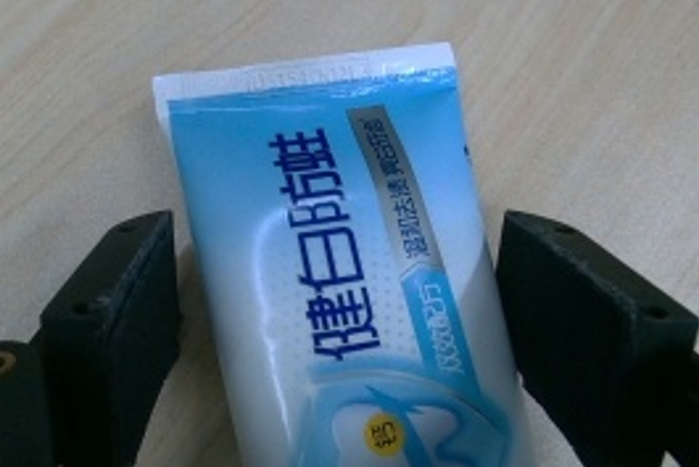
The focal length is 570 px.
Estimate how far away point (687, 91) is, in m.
0.119
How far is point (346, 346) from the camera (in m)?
0.086
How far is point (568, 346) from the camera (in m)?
0.075
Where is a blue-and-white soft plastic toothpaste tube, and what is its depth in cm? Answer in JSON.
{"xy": [320, 141], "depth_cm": 10.0}
